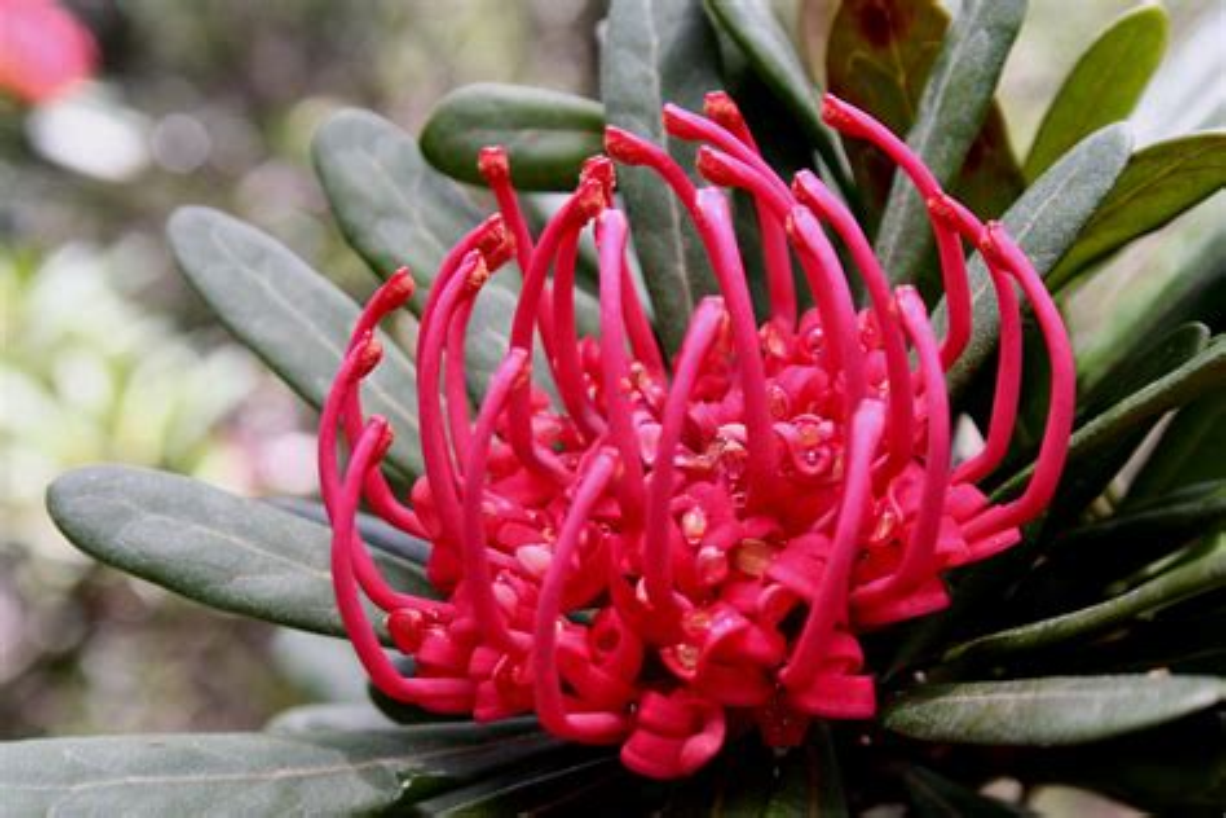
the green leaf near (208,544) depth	25 centimeters
